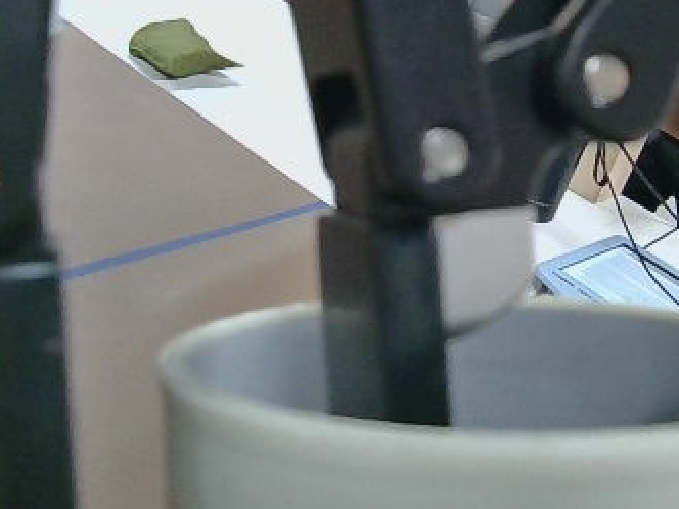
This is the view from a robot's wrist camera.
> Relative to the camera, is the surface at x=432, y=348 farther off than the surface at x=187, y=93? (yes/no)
No.
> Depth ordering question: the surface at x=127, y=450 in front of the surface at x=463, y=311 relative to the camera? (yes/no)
No.
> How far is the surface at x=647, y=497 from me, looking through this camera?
90 millimeters.
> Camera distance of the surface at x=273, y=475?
97 millimeters.
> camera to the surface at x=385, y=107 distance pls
94 millimeters.
